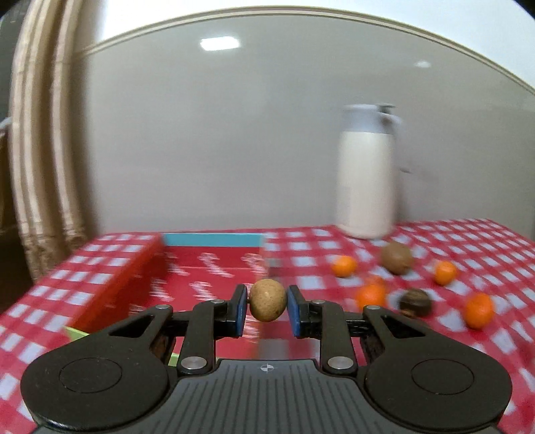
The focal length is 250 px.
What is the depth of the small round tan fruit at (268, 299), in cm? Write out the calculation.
Physical size ≈ 2.4 cm
Endpoints: (268, 278), (268, 322)
Apparent size = 322 - 278 = 44 px
Distance from the camera = focal length · physical size / apparent size = 250 · 2.4 / 44 = 13.6 cm
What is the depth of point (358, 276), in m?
0.34
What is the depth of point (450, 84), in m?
0.46
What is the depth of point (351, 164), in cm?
42.7
